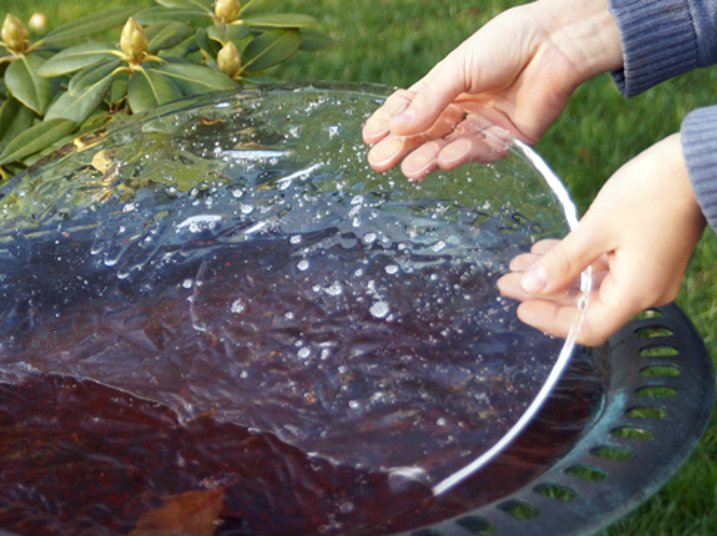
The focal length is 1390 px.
> What's the range from the camera to the ice disc at <257, 281> (cm)? A rough figure will do. Answer in JSON.
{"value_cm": 79}
> For the ribbed cuff at <648, 21> and the green leaf at <90, 24>, which is farther from the camera? Answer in JSON.
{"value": "green leaf"}
> Judging from the image, how far is the ribbed cuff at <648, 21> from the ice disc at <257, 281> (cm)? A rough figure will do. Answer in JSON.
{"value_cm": 32}
